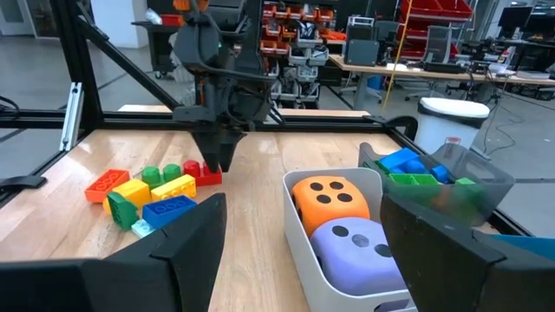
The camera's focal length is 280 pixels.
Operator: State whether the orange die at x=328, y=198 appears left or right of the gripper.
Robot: Right.
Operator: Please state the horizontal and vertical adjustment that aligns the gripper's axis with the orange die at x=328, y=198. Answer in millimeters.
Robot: Right 45 millimeters / down 102 millimeters.
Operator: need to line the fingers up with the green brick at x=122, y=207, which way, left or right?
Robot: Left.
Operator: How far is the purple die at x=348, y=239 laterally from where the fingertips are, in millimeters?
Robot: Right 55 millimeters.
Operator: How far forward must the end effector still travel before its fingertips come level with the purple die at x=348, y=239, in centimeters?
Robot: 12.6 centimeters.
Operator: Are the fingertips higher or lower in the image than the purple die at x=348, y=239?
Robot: Higher.
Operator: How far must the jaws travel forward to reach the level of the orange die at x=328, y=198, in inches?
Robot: 7.5 inches.
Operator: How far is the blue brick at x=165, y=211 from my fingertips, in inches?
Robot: 12.2 inches.
